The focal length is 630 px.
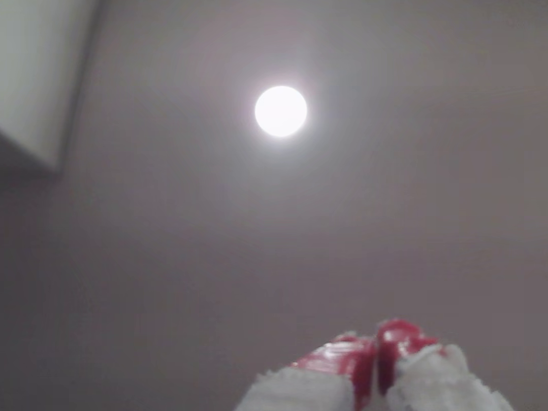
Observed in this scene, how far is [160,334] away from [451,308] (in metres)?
0.333

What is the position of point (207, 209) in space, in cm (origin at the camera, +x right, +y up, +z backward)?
(-7.7, -0.5, -72.1)

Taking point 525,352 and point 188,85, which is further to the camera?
point 188,85

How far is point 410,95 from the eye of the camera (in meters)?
0.739

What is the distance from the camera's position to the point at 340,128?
0.734m

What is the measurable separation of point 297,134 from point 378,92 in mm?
112

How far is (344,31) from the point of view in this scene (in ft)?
2.499

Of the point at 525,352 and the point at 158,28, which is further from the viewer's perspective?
the point at 158,28

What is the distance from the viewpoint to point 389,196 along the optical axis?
2.344 feet

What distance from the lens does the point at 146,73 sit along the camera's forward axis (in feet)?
2.493

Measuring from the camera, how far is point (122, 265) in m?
0.713

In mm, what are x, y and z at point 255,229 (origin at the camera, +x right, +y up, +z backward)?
(-21, -27, -714)

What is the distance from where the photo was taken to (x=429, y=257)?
27.47 inches

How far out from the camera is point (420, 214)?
709 mm

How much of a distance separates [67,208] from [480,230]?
1.622 ft

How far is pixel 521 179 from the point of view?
712mm

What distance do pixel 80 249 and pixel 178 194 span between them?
0.451 feet

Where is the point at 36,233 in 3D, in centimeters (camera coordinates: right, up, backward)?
(-29.7, -3.4, -72.7)

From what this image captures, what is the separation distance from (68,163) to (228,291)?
0.259 meters

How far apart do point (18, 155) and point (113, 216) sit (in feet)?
0.471
